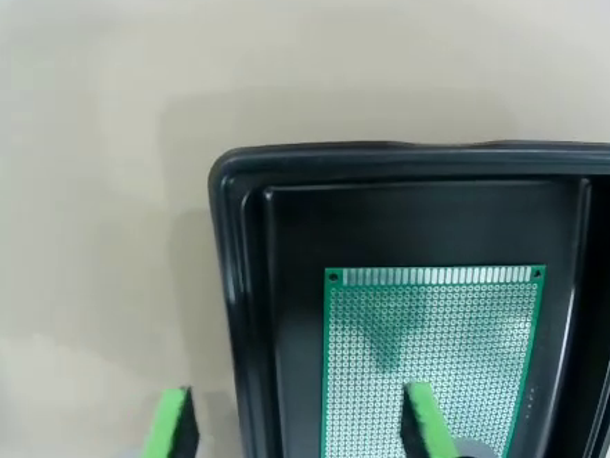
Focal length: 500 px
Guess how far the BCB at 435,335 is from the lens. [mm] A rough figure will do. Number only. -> 171
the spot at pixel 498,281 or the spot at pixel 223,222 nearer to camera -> spot at pixel 223,222
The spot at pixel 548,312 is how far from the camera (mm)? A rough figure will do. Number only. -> 170
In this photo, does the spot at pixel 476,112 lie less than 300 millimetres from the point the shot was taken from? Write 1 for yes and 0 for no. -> 1
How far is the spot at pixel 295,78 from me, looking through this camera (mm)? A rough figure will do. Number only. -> 149
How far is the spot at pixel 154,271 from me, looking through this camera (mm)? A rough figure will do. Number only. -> 161
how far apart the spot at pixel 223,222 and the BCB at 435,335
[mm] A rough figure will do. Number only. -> 90
